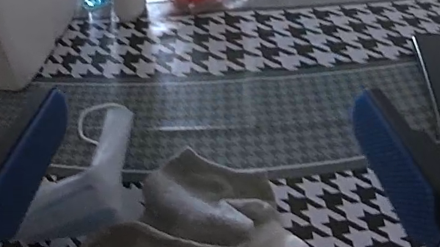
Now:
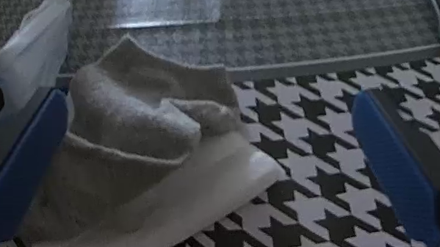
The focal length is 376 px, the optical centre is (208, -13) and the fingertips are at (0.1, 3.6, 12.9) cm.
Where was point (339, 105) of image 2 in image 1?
[353, 196]
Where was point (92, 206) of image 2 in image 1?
out of view
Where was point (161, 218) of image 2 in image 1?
out of view
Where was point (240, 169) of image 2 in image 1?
out of view
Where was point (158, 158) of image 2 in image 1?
[223, 246]
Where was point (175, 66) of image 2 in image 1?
[227, 171]
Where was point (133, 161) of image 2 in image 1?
out of view
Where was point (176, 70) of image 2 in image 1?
[228, 174]
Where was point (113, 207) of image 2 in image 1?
out of view
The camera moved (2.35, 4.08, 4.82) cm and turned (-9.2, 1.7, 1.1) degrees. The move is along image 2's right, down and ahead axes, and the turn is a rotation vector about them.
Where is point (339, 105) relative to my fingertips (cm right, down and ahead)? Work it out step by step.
In image 1: (353, 196)
Lens distortion: too large to triangulate
Depth by eye ~ 18.7 cm
Right of the camera ~ 7.1 cm
Down from the camera ~ 6.4 cm
Offset = (right, down, depth) - fingertips = (7.1, 6.4, 18.7) - (0.1, 3.6, 12.9) = (7.0, 2.8, 5.8) cm
If I closed now, would that point be between the fingertips? no
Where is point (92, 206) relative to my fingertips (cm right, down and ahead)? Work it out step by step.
In image 1: out of view, so can't triangulate
Depth by eye ~ 12.7 cm
Right of the camera ~ -4.7 cm
Down from the camera ~ 8.8 cm
Offset = (right, down, depth) - fingertips = (-4.7, 8.8, 12.7) - (0.1, 3.6, 12.9) = (-4.8, 5.2, -0.2) cm
If I closed now, would that point be between the fingertips? no
